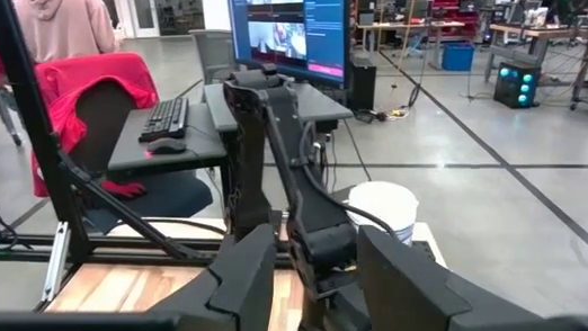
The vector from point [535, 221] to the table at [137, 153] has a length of 2.51 metres.
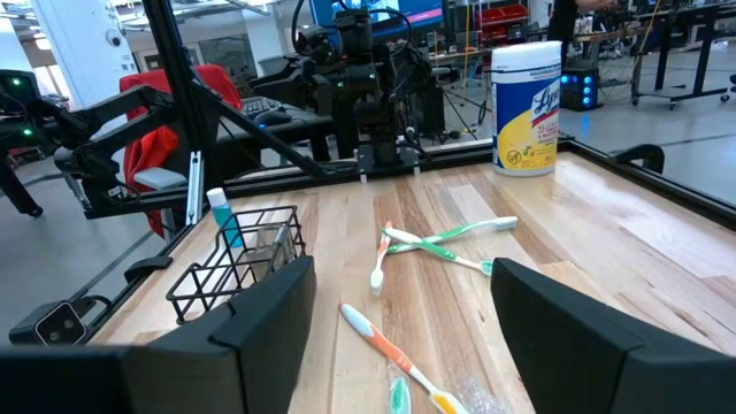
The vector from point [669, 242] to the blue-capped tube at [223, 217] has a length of 0.57 metres.
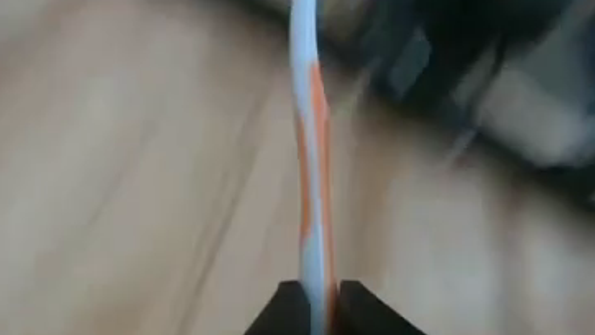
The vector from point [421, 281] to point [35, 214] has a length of 0.22 metres.
